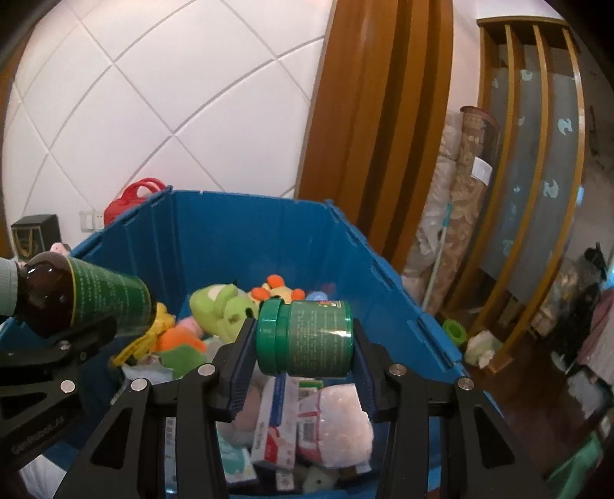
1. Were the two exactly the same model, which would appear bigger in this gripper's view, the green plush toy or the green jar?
the green jar
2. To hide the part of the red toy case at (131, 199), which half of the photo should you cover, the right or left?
left
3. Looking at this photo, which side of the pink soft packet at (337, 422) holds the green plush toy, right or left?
left
